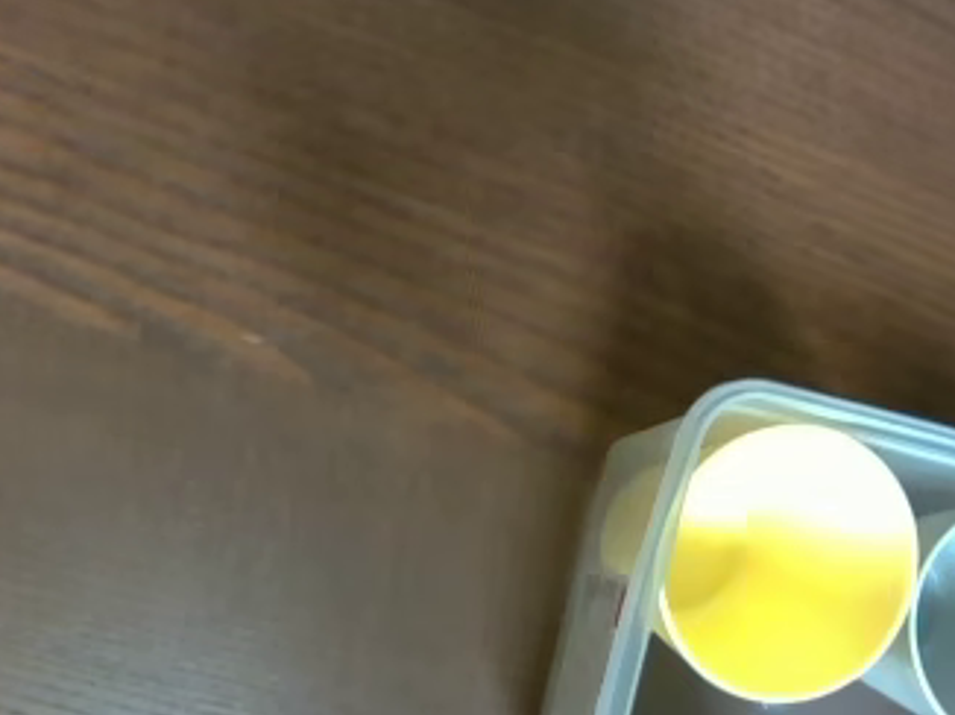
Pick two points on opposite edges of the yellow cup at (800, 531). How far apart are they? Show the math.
Real size ~ 8.0 cm
Edge pixels: (761, 698), (825, 428)
Apparent size = sqrt((825 - 761)**2 + (698 - 428)**2) = 277 px
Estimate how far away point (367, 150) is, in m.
0.326
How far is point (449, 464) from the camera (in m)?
0.332
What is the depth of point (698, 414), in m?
0.258
